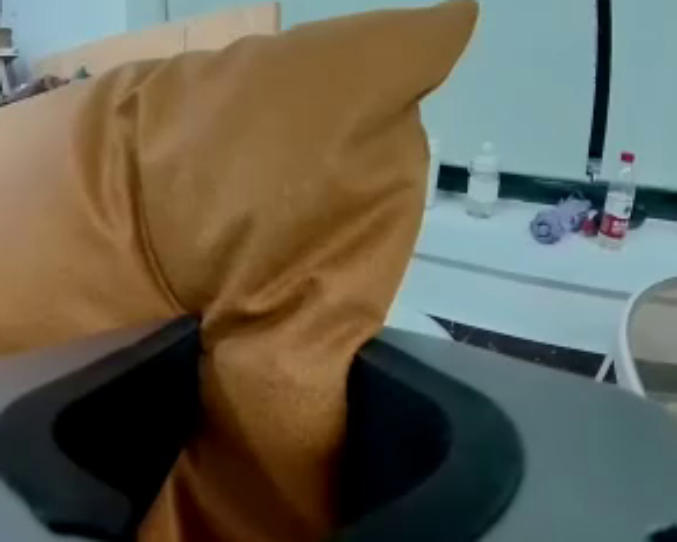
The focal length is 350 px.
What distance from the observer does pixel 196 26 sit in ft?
3.061

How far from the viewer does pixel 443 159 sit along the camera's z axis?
1.060m

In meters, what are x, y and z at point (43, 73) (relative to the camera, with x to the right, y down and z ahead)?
(-1.888, -1.148, 1.479)

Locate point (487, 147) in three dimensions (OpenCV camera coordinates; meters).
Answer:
(0.410, -0.304, 0.898)

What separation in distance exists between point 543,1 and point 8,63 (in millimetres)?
2990

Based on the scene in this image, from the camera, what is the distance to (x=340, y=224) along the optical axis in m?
0.097

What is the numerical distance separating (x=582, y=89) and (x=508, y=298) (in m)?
0.588

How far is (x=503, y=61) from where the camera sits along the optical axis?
84.8 centimetres

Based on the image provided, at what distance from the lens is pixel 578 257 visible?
82.1cm

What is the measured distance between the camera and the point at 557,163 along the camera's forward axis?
93.2cm

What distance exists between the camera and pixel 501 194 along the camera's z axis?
3.628 ft

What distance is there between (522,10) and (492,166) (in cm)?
43.9

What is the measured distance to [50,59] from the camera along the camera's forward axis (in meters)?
1.399

